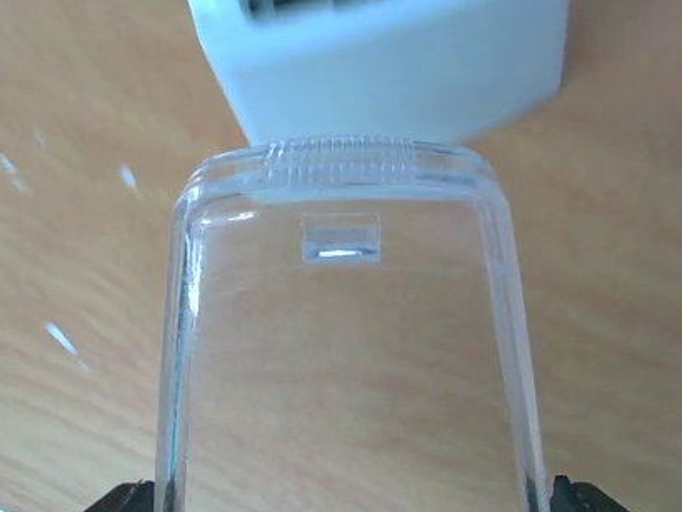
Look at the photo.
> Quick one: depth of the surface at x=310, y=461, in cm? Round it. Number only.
19
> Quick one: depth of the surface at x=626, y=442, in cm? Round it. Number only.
18
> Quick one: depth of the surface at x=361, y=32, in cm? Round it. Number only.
14
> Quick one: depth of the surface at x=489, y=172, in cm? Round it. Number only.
19
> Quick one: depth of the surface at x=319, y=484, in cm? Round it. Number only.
19
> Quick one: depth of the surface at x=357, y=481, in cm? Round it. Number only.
19
